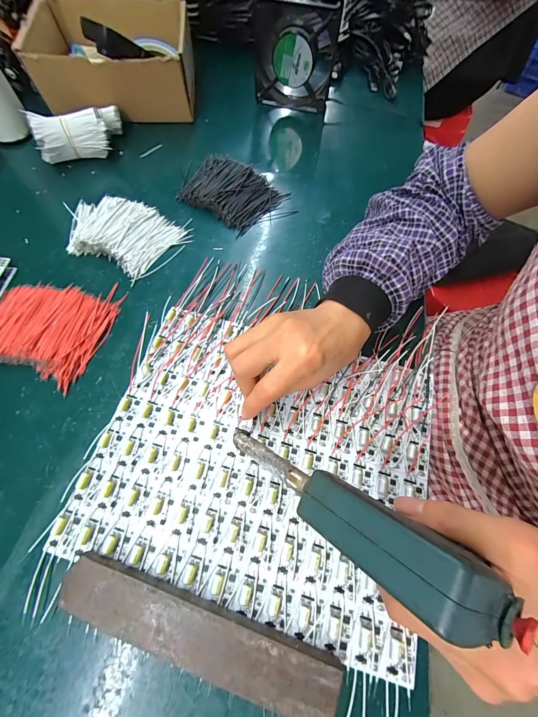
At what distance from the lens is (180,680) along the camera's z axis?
200 millimetres

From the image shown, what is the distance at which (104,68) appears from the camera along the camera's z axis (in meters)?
0.408

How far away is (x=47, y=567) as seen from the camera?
0.734ft

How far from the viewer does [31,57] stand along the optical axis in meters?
0.399

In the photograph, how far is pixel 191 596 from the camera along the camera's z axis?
0.210 m

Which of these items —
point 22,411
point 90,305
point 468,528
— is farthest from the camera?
point 90,305

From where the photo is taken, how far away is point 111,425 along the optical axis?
0.888ft

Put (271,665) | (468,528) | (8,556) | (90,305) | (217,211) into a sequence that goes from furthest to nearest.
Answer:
(217,211) > (90,305) > (8,556) > (271,665) > (468,528)

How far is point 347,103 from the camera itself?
495mm

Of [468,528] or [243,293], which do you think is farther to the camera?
[243,293]

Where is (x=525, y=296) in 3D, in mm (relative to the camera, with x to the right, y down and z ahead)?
(175, -43, 197)

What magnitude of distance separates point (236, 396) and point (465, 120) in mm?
1304

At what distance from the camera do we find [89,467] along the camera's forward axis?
0.834ft

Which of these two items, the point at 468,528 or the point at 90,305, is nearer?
the point at 468,528

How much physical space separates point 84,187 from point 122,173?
0.191 ft

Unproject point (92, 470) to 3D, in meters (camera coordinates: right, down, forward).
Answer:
(-0.155, 0.098, 0.253)

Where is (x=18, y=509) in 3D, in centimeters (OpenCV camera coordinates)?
(-20.8, 12.6, 24.1)

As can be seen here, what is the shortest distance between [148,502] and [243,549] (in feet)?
0.287

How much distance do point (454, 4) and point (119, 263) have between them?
1.118 meters

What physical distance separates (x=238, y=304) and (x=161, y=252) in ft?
0.417

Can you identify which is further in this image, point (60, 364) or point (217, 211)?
point (217, 211)

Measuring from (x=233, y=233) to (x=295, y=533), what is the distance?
1.139 feet

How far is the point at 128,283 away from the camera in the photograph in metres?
0.342
